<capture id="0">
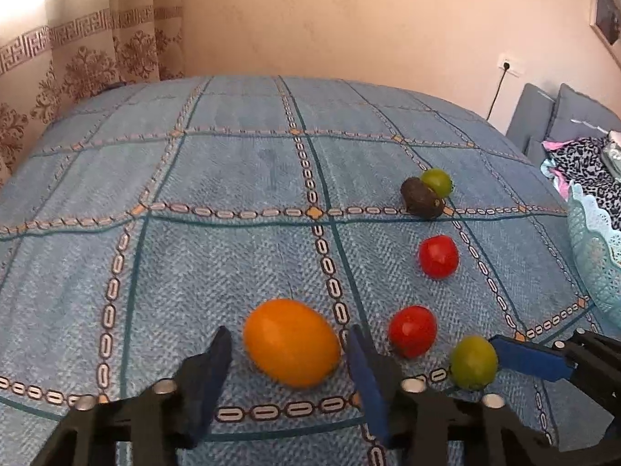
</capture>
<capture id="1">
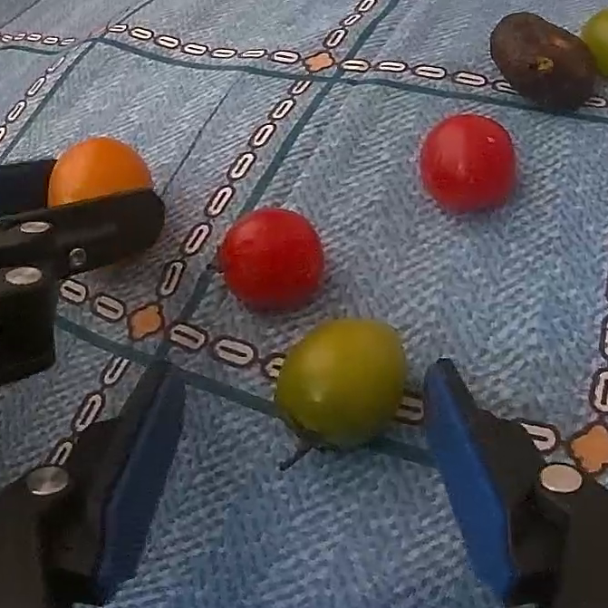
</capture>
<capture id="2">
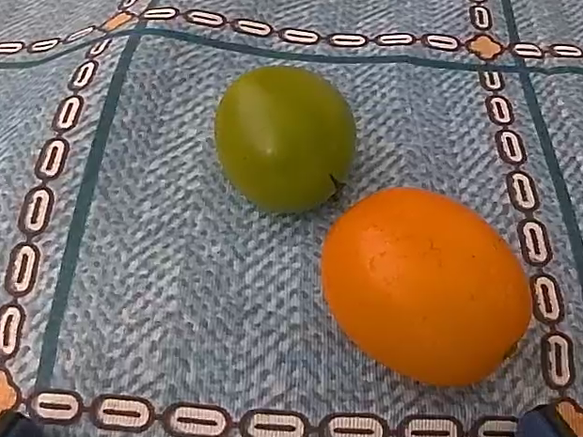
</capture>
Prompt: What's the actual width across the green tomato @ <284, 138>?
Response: Looks like 3.2 cm.

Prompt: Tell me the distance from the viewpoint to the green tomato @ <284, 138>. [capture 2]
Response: It's roughly 12.3 cm from the lens.

